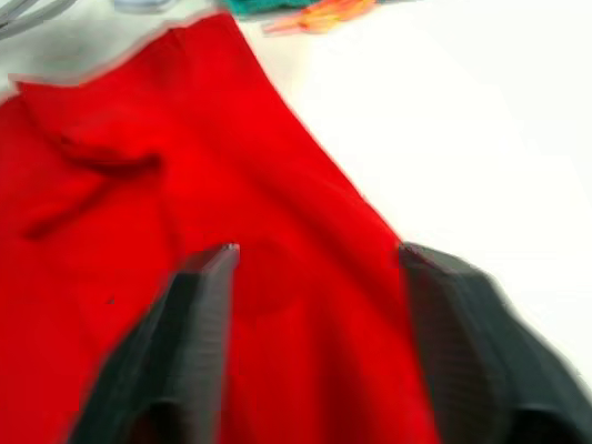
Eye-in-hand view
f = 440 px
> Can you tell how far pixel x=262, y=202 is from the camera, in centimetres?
20.6 cm
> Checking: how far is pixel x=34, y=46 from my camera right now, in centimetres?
35.4 cm
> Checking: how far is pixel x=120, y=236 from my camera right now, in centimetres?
19.3 cm
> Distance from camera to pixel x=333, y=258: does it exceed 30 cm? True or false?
false
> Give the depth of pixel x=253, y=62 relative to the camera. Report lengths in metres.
0.283 m
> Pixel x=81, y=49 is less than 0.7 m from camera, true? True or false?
true
